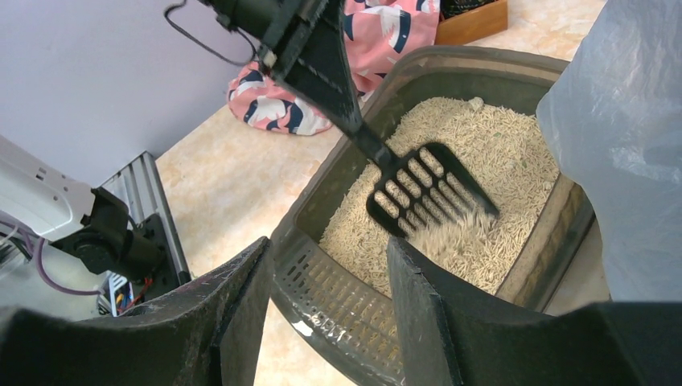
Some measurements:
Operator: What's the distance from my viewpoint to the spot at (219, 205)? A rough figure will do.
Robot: 22 inches
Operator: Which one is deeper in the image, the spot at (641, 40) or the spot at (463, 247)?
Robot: The spot at (463, 247)
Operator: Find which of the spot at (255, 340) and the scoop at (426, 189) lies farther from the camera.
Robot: The scoop at (426, 189)
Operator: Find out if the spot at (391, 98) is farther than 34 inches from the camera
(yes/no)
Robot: No
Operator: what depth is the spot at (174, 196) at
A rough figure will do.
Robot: 25 inches
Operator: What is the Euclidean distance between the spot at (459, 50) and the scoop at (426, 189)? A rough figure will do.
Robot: 7 inches
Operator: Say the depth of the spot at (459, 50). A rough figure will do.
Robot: 15 inches
